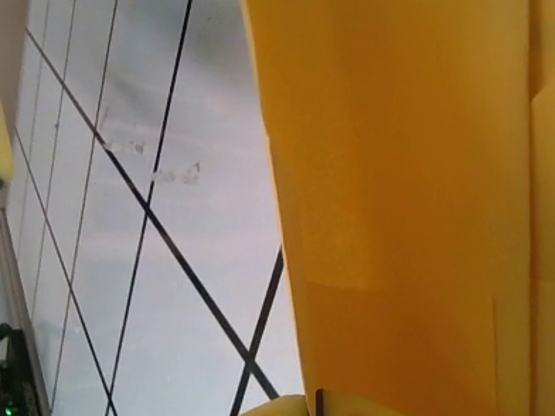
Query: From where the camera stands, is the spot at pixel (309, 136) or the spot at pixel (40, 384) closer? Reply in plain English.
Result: Closer: the spot at pixel (309, 136)
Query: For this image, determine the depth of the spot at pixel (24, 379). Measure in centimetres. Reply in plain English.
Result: That's 44.3 cm.
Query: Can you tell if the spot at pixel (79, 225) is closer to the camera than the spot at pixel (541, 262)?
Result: nope
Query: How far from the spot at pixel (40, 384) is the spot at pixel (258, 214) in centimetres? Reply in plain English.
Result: Roughly 34.1 cm in a straight line.
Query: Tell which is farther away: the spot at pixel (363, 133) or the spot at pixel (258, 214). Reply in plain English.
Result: Probably the spot at pixel (258, 214).
